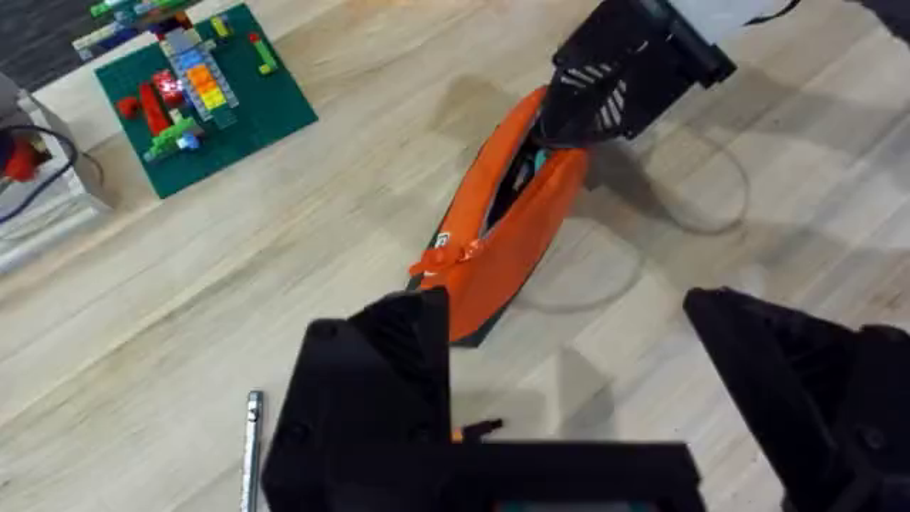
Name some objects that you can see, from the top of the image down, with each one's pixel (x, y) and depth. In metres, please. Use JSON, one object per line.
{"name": "colorful lego brick", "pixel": [221, 24], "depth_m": 0.503}
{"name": "colorful lego brick", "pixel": [178, 39], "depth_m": 0.427}
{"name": "colorful lego brick", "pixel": [269, 66], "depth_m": 0.497}
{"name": "colorful lego brick", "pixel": [165, 83], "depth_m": 0.475}
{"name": "colorful lego brick", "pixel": [213, 98], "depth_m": 0.425}
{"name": "green lego baseplate", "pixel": [270, 108], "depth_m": 0.498}
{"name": "colorful lego brick", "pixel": [128, 108], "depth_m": 0.482}
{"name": "colorful lego brick", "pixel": [222, 117], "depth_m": 0.423}
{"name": "colorful lego brick", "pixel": [157, 121], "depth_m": 0.472}
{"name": "colorful lego brick", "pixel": [188, 141], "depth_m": 0.457}
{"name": "silver metallic pen", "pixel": [255, 398], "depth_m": 0.417}

